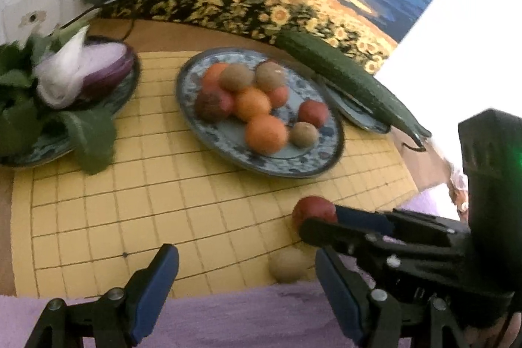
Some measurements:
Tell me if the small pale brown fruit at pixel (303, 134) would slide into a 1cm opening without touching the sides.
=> Nope.
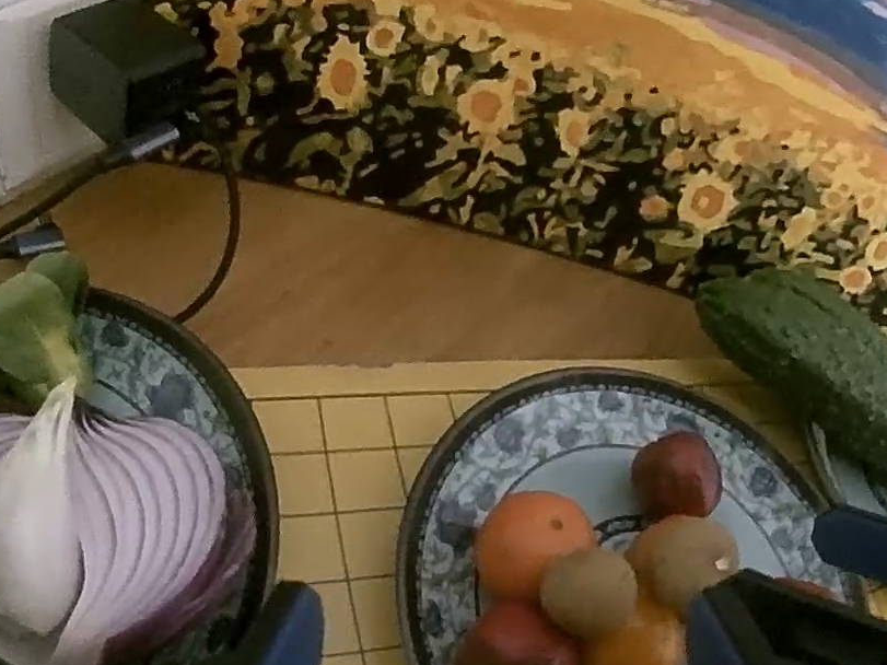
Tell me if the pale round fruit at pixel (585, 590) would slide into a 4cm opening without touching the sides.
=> Yep.
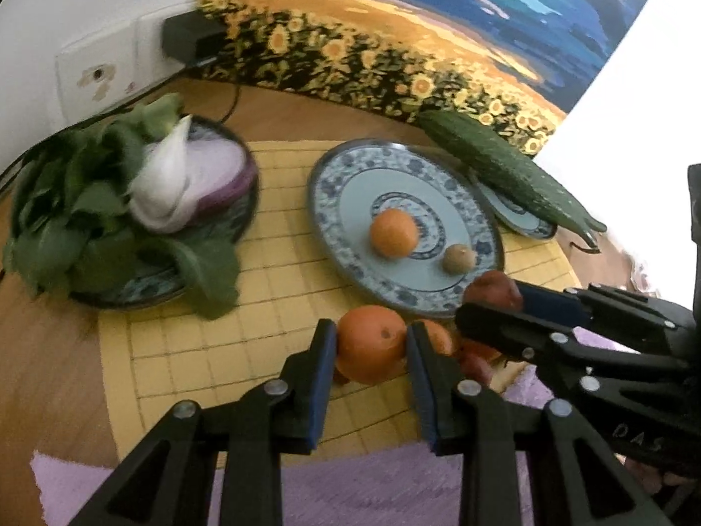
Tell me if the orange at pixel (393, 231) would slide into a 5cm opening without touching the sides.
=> Yep.
